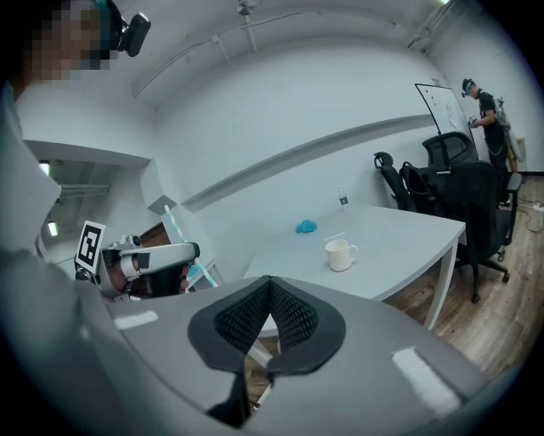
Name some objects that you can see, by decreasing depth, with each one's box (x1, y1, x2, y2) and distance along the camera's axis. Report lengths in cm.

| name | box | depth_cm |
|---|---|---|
| clear plastic bottle | [338, 187, 349, 210] | 103.9 |
| blue cloth | [296, 220, 317, 233] | 96.9 |
| white mug | [326, 239, 359, 272] | 41.0 |

